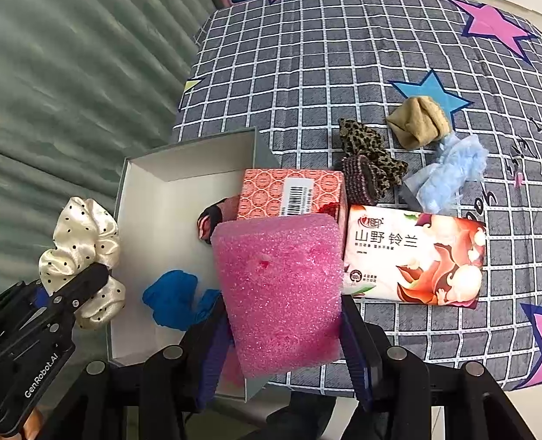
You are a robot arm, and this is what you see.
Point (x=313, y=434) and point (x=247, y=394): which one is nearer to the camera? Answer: point (x=247, y=394)
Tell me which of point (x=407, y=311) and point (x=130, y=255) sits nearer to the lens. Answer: point (x=407, y=311)
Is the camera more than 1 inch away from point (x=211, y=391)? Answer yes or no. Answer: yes
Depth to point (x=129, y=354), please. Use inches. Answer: 12.0 inches
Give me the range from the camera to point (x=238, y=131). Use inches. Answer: 11.3 inches
